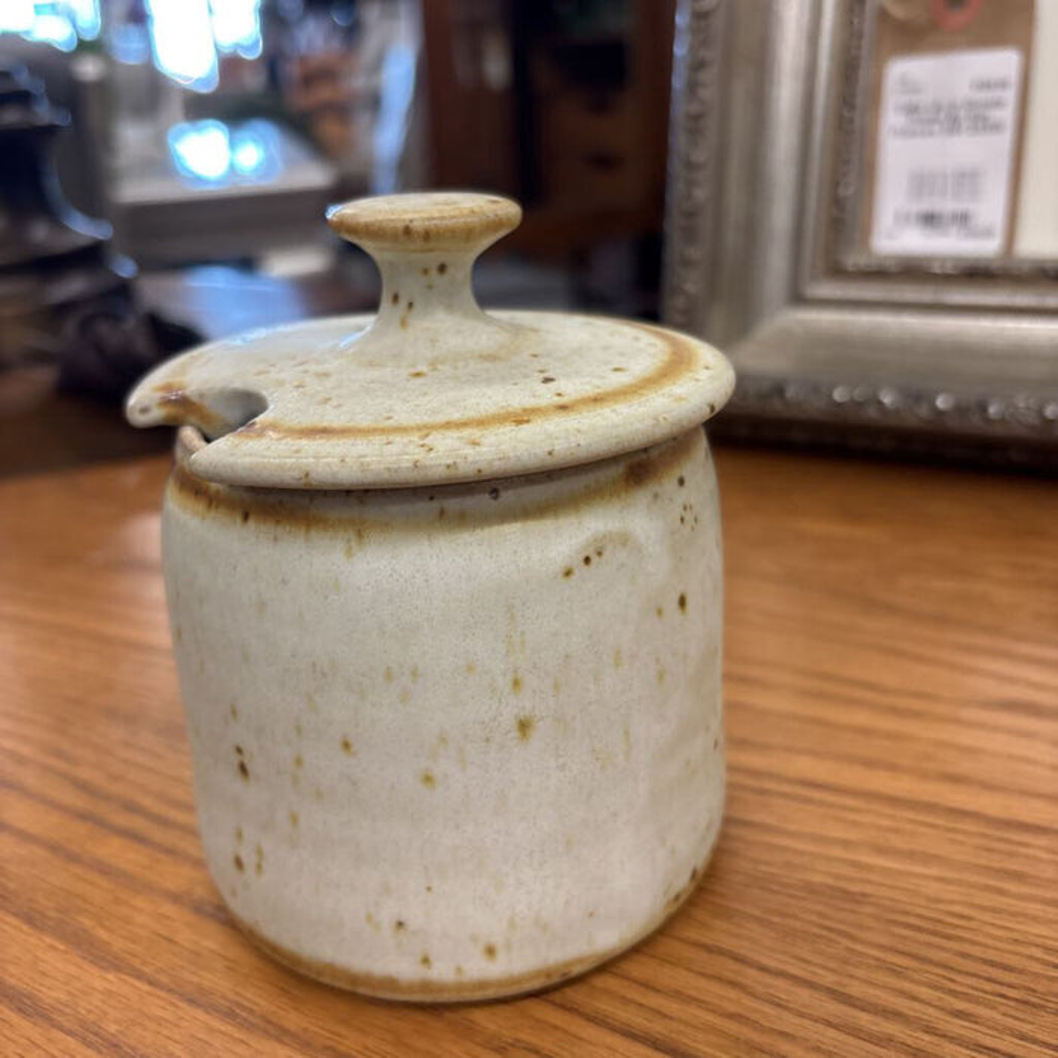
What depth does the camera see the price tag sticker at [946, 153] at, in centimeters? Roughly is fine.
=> It's roughly 46 centimeters from the lens.
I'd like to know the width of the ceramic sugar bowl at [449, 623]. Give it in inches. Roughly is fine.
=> It's about 3 inches across.
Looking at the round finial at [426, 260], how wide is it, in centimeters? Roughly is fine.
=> I'd put it at 3 centimeters.
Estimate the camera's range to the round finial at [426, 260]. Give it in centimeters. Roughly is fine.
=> Its depth is about 28 centimeters.
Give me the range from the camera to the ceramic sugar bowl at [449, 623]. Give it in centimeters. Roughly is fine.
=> Close to 25 centimeters.
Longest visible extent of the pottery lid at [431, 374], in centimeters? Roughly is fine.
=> Best guess, 9 centimeters.
